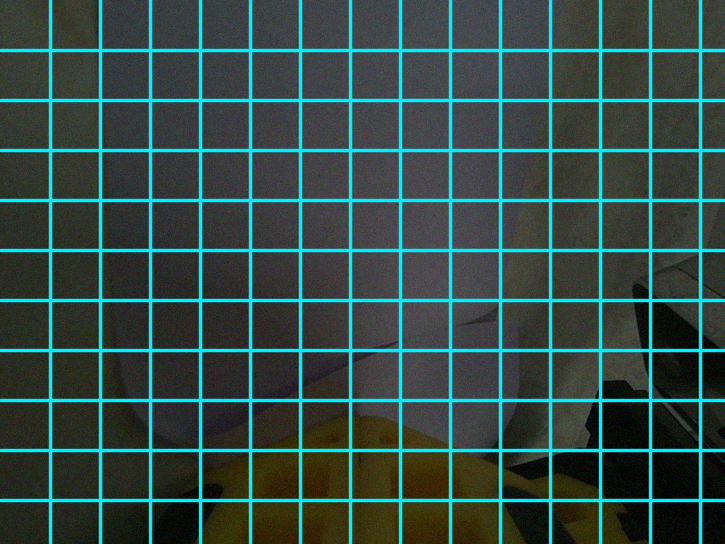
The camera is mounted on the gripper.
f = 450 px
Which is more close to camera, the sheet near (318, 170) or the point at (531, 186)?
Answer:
From the camera's viewpoint, the closer of the sheet near (318, 170) and the point at (531, 186) is the sheet near (318, 170).
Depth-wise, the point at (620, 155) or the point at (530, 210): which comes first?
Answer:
When the point at (620, 155) and the point at (530, 210) are compared by distance to the camera, the closer is the point at (530, 210).
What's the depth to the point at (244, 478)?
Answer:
The point at (244, 478) lies at roughly 0.066 m from the camera.
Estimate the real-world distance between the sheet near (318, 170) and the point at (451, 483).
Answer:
In the real scene, the sheet near (318, 170) and the point at (451, 483) are separated by 0.054 m, point to point.
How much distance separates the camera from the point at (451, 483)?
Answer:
Measured from the camera, the point at (451, 483) is 0.070 m away.
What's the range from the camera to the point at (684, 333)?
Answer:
From where the picture was taken, the point at (684, 333) is about 0.101 m away.
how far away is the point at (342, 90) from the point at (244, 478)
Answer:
From the point at (244, 478) to the point at (342, 90) it is 0.061 m.
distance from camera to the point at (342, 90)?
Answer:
The distance from the camera to the point at (342, 90) is 0.069 m.
